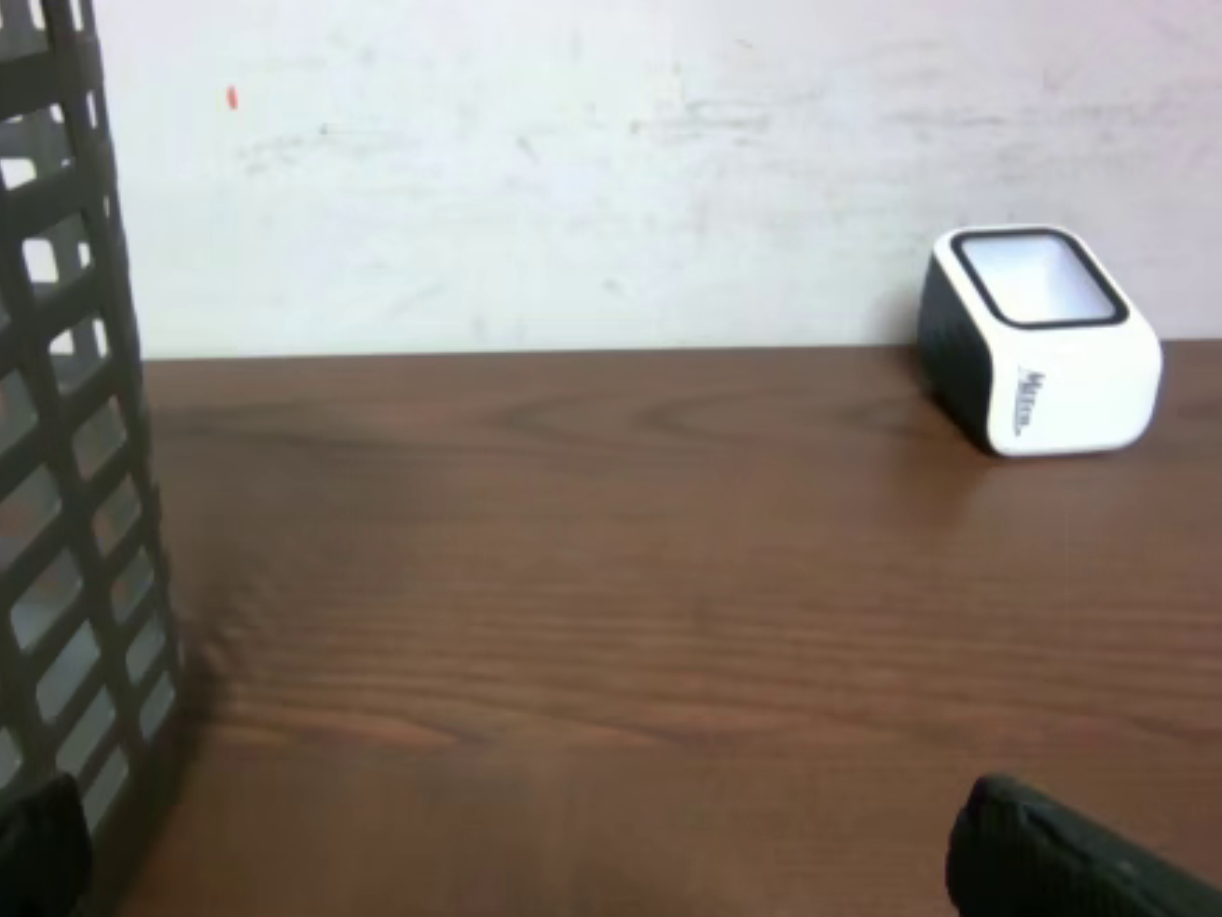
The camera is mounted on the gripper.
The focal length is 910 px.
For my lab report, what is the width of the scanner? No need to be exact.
12 cm.
